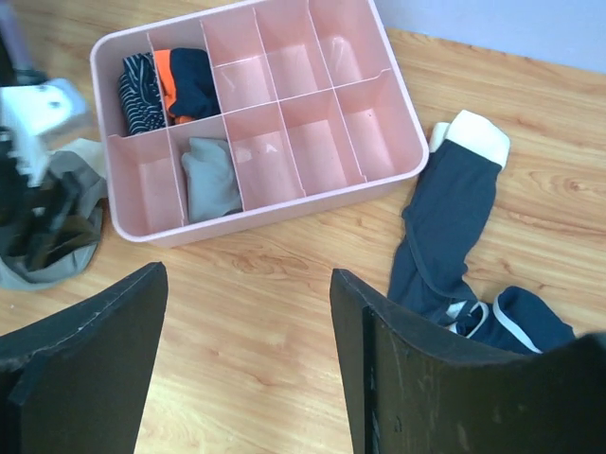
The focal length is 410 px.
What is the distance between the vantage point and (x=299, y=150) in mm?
476

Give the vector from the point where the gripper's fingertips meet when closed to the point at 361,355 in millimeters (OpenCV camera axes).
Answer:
(35, 14, -46)

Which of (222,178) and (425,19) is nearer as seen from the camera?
(222,178)

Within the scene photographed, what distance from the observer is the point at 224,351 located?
42.2 cm

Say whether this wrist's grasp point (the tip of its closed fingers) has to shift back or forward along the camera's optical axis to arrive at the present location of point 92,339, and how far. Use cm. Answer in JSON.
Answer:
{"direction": "back", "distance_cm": 6.4}

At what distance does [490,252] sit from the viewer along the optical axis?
18.06 inches

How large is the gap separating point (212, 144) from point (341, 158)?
0.481 feet

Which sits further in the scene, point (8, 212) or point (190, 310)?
point (190, 310)

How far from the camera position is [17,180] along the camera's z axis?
0.303 metres

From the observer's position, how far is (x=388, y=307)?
0.101 metres

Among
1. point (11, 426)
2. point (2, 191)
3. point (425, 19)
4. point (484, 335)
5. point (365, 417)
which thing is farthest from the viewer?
point (425, 19)

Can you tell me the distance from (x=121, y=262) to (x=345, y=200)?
0.257 m

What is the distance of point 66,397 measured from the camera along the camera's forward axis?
73 millimetres

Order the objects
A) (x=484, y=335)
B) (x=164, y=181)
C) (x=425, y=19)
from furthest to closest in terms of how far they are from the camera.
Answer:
1. (x=425, y=19)
2. (x=164, y=181)
3. (x=484, y=335)

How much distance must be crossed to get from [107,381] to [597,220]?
0.528 m

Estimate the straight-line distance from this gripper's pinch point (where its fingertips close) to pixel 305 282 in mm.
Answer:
299

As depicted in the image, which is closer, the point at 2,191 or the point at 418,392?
the point at 418,392

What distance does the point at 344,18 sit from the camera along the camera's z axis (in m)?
0.472

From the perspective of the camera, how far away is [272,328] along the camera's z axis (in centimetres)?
43.0

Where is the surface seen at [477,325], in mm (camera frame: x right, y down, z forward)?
(173, 99, 423)

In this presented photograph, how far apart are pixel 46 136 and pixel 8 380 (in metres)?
0.314

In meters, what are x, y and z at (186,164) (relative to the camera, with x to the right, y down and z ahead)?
(-0.125, -0.067, 0.421)

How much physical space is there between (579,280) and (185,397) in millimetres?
430

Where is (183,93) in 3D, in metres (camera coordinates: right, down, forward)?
(-0.126, -0.141, 0.415)

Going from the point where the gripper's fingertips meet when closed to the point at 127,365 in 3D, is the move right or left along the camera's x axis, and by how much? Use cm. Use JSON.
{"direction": "left", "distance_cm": 2.6}

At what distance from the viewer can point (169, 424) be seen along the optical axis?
402mm

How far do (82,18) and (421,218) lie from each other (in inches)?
20.10
